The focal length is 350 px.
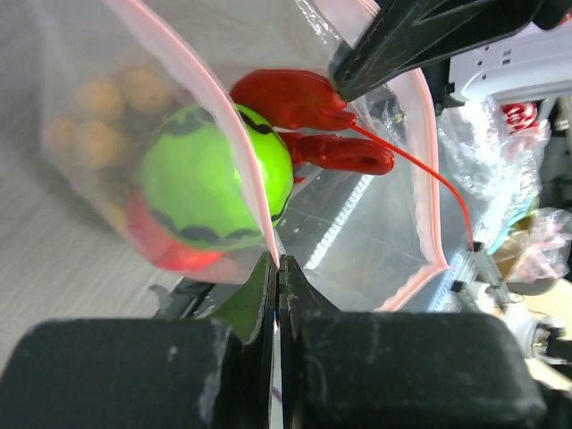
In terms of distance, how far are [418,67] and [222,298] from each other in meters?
0.374

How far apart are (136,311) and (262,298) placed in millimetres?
348

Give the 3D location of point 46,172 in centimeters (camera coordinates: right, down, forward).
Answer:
(-22.8, -4.2, 33.1)

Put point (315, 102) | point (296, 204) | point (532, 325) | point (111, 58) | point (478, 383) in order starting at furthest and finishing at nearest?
point (532, 325) → point (296, 204) → point (111, 58) → point (315, 102) → point (478, 383)

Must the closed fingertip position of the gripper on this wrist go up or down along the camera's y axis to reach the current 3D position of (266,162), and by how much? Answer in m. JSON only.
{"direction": "up", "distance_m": 0.044}

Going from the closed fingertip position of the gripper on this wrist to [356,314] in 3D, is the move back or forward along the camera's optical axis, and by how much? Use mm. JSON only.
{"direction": "back", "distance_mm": 115}

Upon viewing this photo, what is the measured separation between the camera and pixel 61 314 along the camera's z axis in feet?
1.141

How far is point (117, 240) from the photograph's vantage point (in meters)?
0.374

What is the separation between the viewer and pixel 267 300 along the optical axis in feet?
0.317

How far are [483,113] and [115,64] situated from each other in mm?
672

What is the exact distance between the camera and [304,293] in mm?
99

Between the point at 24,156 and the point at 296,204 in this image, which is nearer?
the point at 24,156

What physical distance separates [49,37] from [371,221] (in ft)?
1.644

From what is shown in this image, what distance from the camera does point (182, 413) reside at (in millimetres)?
29

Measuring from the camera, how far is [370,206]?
0.608 meters

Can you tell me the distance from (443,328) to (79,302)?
0.403 metres

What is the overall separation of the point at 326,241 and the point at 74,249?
34.3 cm

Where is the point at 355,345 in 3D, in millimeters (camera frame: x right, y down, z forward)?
(6, 12, 33)

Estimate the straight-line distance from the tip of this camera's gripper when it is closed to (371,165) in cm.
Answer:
6.7

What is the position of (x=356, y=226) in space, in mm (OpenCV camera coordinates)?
(117, 17, 591)

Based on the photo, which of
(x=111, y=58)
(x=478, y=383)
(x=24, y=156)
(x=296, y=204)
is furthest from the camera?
(x=296, y=204)

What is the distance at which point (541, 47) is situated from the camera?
15.11 inches

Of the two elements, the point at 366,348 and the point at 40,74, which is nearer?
the point at 366,348

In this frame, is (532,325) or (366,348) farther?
(532,325)

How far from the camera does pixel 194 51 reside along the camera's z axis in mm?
392

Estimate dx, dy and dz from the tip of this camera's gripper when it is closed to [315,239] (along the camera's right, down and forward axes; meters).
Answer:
(0.048, 0.016, 0.390)

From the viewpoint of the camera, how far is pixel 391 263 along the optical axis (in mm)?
660
